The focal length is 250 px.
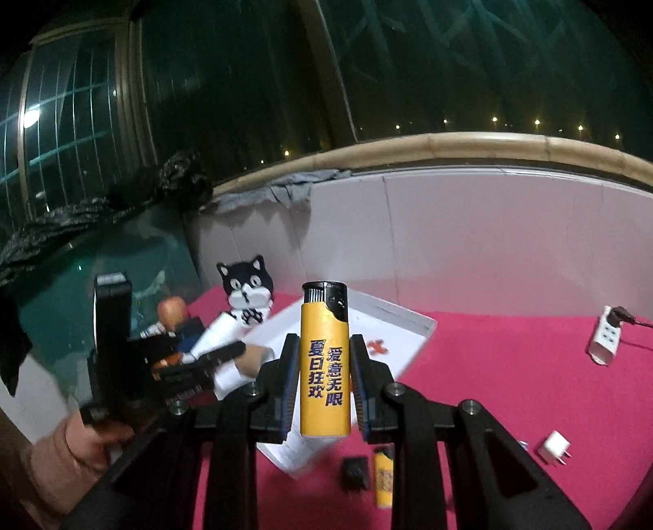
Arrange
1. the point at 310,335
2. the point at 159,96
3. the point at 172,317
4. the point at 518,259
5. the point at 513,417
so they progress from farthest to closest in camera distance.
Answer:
the point at 159,96 > the point at 172,317 > the point at 518,259 > the point at 513,417 > the point at 310,335

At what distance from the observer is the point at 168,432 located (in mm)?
54

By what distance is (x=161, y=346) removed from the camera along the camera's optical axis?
21.2 centimetres

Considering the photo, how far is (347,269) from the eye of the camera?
0.489 metres

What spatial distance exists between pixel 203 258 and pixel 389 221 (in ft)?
1.878

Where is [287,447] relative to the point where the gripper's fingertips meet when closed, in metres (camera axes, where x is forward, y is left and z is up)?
(0.131, 0.046, -0.180)

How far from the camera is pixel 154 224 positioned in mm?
543

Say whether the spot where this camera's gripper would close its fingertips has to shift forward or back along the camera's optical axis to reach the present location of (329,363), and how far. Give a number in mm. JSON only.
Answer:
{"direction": "back", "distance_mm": 23}

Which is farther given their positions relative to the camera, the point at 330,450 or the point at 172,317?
the point at 172,317

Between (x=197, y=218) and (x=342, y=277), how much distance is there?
1.469 ft

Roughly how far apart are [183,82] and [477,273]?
3.428 feet

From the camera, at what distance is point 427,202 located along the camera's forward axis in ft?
1.167

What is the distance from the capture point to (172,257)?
0.606 metres

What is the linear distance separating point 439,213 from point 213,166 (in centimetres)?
67.4

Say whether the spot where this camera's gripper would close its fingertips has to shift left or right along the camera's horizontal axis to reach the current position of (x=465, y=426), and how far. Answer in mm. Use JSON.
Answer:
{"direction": "right", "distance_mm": 41}

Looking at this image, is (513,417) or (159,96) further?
(159,96)

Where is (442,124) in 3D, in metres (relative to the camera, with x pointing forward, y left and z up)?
(0.429, -0.256, 0.330)

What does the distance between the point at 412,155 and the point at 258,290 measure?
0.418 meters

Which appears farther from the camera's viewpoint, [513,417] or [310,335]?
[513,417]

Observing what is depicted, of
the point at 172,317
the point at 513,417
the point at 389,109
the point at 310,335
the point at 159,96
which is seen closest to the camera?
the point at 310,335

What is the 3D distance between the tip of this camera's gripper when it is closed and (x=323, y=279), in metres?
0.400

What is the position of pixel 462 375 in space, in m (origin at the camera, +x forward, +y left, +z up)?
(0.296, -0.195, -0.141)

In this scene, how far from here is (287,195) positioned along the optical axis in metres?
0.462

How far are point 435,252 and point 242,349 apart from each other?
0.327 m

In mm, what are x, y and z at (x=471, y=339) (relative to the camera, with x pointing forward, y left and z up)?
(348, -238, -103)

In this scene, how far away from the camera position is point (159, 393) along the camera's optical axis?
0.467 feet

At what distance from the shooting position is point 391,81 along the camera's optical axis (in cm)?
43.2
